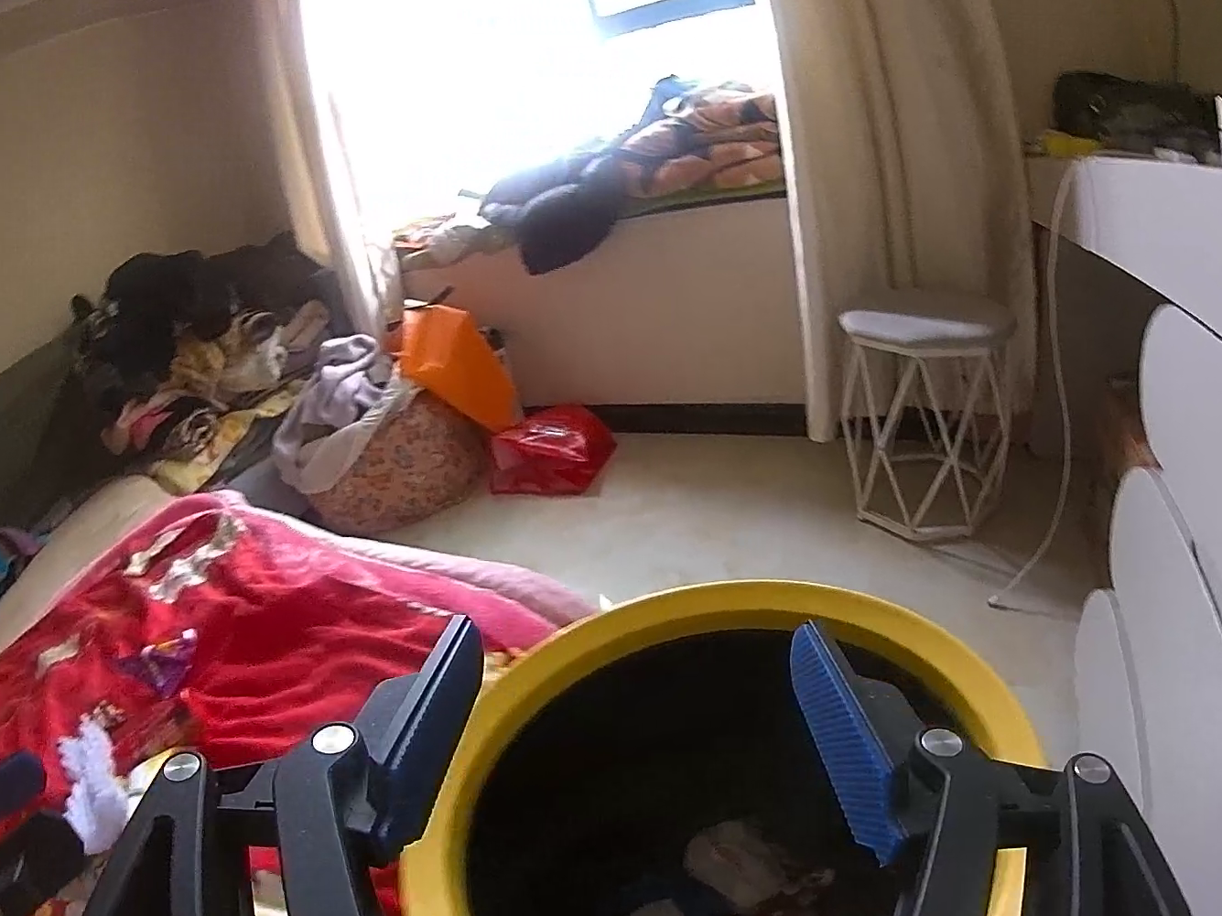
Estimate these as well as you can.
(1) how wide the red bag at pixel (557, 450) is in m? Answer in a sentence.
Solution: Measured across, the red bag at pixel (557, 450) comes to 0.36 metres.
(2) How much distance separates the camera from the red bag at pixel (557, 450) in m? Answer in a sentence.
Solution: The distance from the camera to the red bag at pixel (557, 450) comes out to 1.51 metres.
